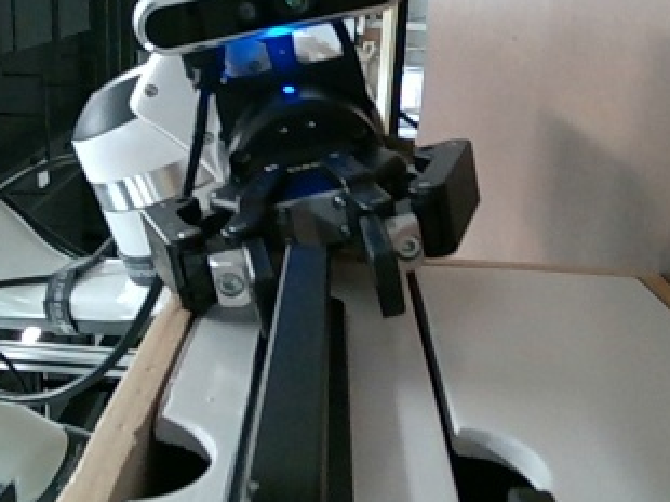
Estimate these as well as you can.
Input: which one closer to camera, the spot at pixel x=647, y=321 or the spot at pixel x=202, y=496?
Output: spot at pixel x=202, y=496
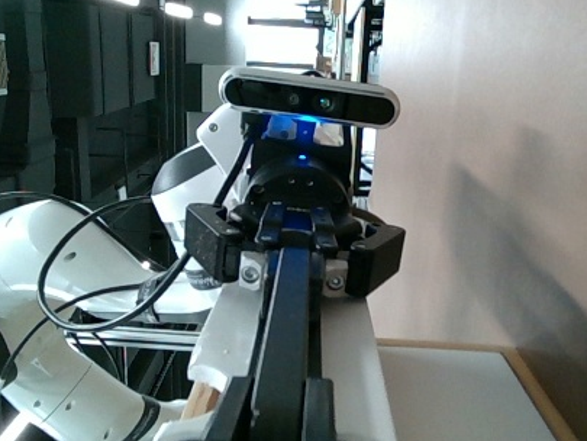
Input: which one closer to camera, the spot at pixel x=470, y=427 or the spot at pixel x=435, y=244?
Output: spot at pixel x=470, y=427
